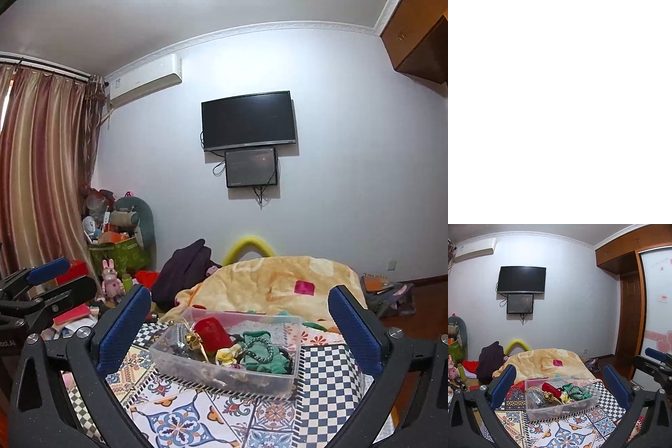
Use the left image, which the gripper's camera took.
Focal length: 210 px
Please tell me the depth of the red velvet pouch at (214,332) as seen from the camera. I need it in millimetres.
Approx. 356 millimetres
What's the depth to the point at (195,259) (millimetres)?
Approx. 1129 millimetres
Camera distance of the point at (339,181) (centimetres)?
Approx. 146 centimetres
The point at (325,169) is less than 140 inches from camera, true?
Yes
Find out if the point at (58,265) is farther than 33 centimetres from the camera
No
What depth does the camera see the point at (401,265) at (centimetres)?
Approx. 139 centimetres
